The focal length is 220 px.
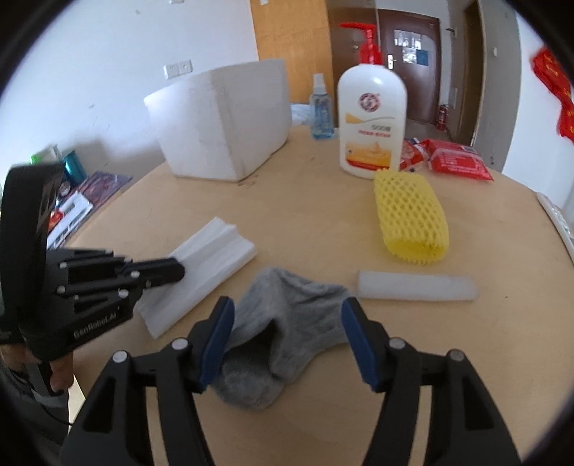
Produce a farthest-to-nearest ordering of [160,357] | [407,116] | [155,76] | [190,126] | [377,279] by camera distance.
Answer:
1. [407,116]
2. [155,76]
3. [190,126]
4. [377,279]
5. [160,357]

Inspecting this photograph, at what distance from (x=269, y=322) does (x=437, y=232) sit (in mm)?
149

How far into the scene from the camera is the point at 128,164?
81.5 centimetres

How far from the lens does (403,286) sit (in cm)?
14.7

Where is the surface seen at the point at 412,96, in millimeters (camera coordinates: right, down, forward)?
(2058, -2443, 2588)

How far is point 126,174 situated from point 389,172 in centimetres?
112.0

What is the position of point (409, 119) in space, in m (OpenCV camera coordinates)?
(2.069, -2.111, 2.860)

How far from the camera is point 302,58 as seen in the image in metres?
1.14

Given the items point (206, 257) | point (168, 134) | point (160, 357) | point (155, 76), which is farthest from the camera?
point (155, 76)

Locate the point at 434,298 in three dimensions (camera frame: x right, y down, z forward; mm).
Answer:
(112, 41, 137)

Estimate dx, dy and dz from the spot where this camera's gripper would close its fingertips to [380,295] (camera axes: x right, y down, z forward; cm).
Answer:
(6.7, 0.1, 1.8)

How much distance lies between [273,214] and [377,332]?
0.572ft

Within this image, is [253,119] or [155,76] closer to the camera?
[253,119]

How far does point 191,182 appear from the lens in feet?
1.05

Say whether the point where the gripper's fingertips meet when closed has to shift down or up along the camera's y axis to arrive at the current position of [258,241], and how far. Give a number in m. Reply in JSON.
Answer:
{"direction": "up", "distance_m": 0.039}

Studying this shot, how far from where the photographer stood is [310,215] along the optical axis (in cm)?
22.6

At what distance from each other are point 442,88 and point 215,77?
3984 millimetres

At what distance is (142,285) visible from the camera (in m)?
0.14

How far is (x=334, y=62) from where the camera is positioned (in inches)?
43.64

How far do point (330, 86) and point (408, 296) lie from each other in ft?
5.21

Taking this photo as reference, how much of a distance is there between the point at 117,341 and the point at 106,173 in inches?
25.63

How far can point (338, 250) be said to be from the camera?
0.19 m

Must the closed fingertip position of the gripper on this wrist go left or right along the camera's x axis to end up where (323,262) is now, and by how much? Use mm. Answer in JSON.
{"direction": "right", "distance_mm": 29}

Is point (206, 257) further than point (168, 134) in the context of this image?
No

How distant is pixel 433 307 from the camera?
0.14 m

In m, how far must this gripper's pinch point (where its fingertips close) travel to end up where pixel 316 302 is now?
0.02

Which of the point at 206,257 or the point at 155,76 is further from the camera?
the point at 155,76
